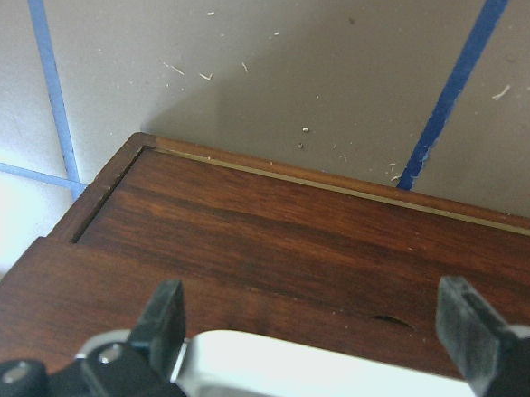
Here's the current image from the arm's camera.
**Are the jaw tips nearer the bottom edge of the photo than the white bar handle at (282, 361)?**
no

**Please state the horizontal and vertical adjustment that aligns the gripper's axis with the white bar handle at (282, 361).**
left: 1.0 centimetres; down: 4.2 centimetres

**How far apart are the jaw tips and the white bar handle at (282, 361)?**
4.4 centimetres

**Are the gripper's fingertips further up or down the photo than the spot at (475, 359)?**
up

